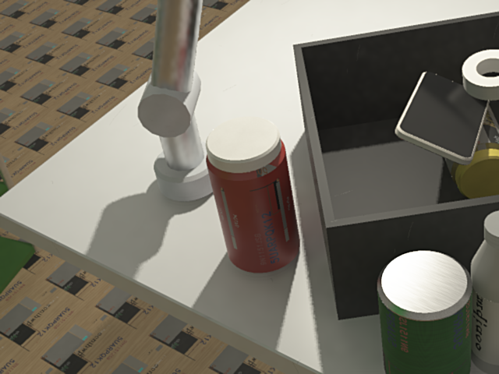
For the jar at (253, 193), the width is 7.3 centimeters.
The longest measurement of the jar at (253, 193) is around 15.7 centimeters.
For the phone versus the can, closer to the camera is the can.
